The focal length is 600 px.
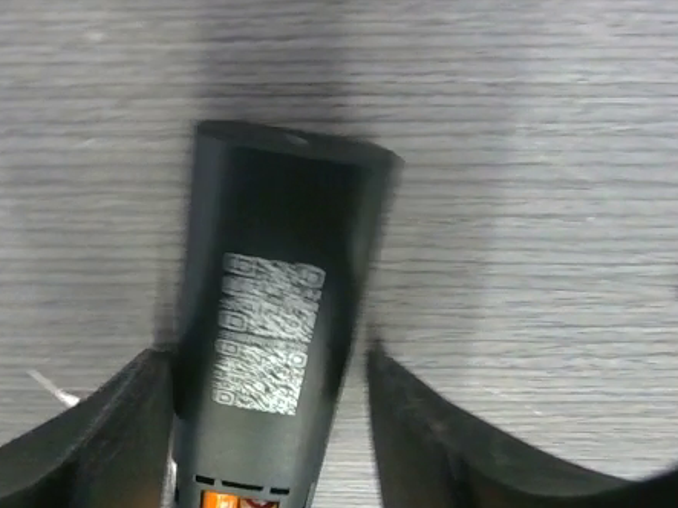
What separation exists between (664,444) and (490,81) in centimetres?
11.3

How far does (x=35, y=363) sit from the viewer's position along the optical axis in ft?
0.486

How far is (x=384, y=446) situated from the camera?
12.5cm

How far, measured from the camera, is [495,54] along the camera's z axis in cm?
11.7

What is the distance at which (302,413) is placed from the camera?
137 mm

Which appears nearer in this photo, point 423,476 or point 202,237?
point 423,476

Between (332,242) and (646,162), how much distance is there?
66 millimetres

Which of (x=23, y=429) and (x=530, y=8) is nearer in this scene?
(x=530, y=8)

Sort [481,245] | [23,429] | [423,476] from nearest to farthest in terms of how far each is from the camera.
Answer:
[423,476] < [481,245] < [23,429]

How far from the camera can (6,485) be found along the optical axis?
0.064 metres

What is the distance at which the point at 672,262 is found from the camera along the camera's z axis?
0.456 ft

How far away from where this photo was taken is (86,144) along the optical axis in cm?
12.2

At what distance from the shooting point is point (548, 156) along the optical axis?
12.7 centimetres

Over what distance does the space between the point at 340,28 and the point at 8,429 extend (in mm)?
138

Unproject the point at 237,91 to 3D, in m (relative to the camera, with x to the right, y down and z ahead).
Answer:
(-0.020, -0.032, 0.118)

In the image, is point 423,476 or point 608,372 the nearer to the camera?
point 423,476

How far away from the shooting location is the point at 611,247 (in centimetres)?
13.7

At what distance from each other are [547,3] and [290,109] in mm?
50

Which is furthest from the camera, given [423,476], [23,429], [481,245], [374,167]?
[23,429]

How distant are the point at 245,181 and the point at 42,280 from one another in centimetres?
6.0

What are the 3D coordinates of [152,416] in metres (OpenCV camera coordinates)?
(-0.038, 0.033, 0.116)

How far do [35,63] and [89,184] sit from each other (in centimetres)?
2.6

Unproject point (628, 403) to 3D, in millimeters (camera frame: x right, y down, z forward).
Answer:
(74, 39, 159)
